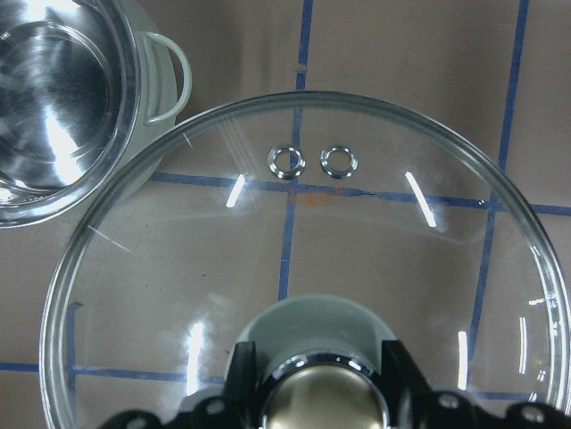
nearer to lens (the surface at column 411, row 407 / the surface at column 475, row 88) = The surface at column 411, row 407
estimated depth of the surface at column 436, row 75 = 45.4 centimeters
the surface at column 498, row 330 depth value = 47.5 centimeters
measured depth of the surface at column 469, row 235 = 47.2 centimeters
est. distance the surface at column 435, row 89 to the surface at column 436, row 75 = 1.5 centimeters
the surface at column 144, row 403 observed depth = 48.2 centimeters
Euclidean the surface at column 498, row 330–the surface at column 411, row 407 = 41.9 centimeters
